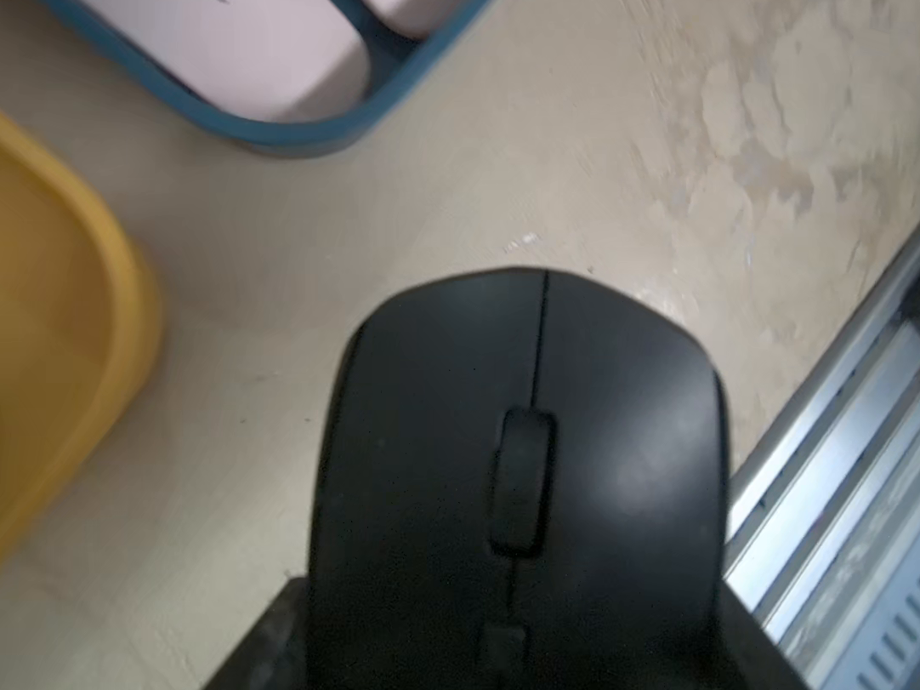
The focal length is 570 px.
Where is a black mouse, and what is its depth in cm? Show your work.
Location: (521, 494)
Opposite edges: (312, 530), (721, 552)
Size in pixels = sqrt((721 - 312)^2 + (552 - 530)^2) = 410 px
Physical size ≈ 5.6 cm
Depth = focal length * physical size / size in pixels = 570 * 5.6 / 410 = 7.8 cm
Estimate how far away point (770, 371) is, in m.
0.272
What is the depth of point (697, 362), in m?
0.081
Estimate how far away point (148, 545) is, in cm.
20.1
